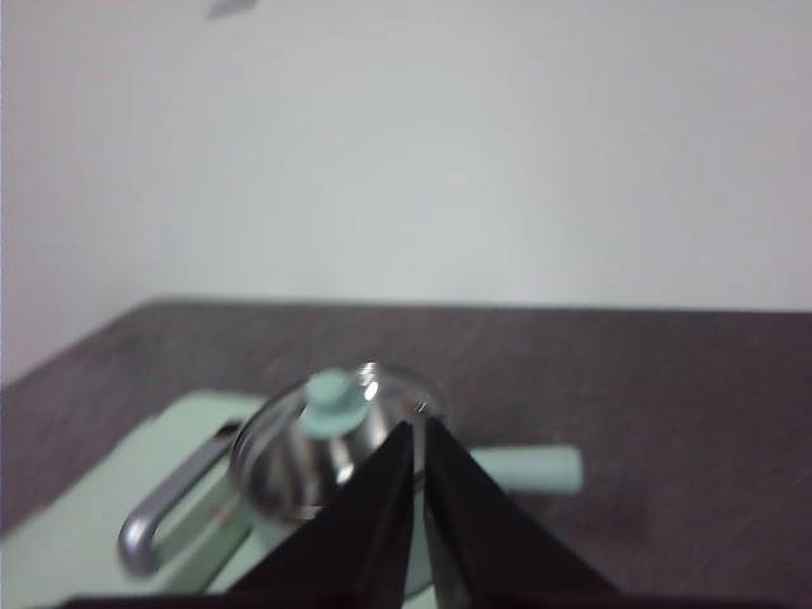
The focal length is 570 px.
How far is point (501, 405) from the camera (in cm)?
64.4
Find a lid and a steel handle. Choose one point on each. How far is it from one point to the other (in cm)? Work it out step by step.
Lid: pixel (308, 438), depth: about 43.4 cm
Steel handle: pixel (136, 551), depth: about 38.1 cm
Offset in the image plane: about 12.1 cm
Depth offset = 43.4 - 38.1 = 5.3 cm
Distance = sqrt(offset in the image plane^2 + depth offset^2) = sqrt(12.1^2 + 5.3^2) = 13.2 cm
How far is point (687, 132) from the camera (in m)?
0.66
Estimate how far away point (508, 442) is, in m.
0.59
